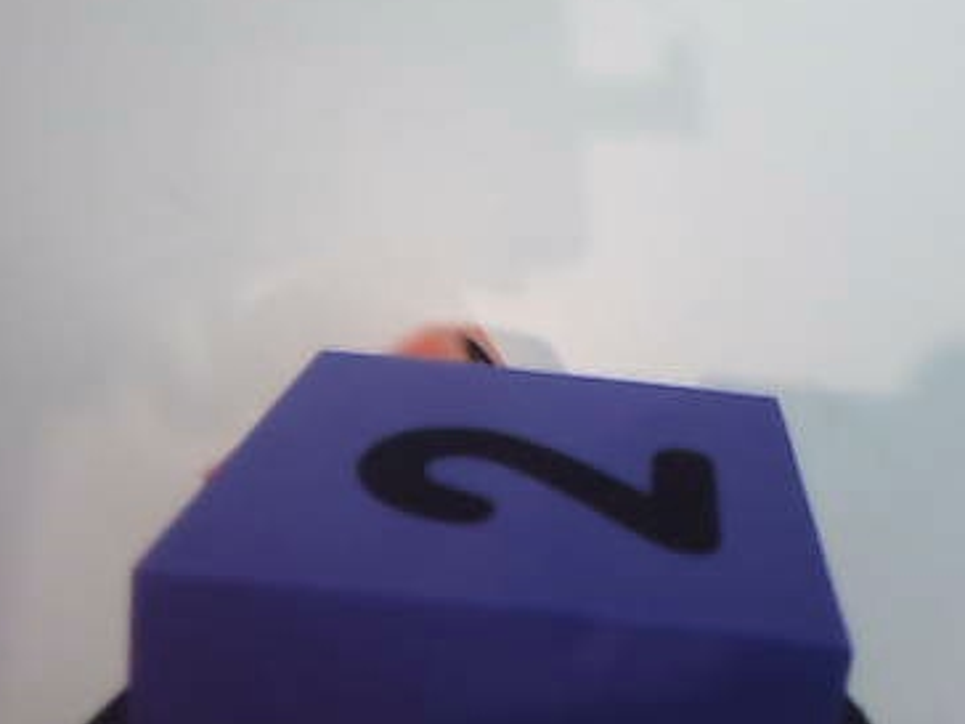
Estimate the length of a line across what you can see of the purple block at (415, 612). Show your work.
True size ≈ 5.0 cm
Edge pixels: (133, 612), (836, 612)
Size in the image = 836 − 133 = 703 px
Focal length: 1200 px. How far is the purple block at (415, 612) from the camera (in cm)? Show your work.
Depth = focal length × true size / size in the image = 1200 × 5.0 / 703 = 8.5 cm
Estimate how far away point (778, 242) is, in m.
0.257
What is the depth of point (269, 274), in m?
0.268
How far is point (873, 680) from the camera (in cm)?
25.1
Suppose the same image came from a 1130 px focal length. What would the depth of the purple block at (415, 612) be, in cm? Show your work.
Depth = focal length × true size / size in the image = 1130 × 5.0 / 703 = 8.0 cm
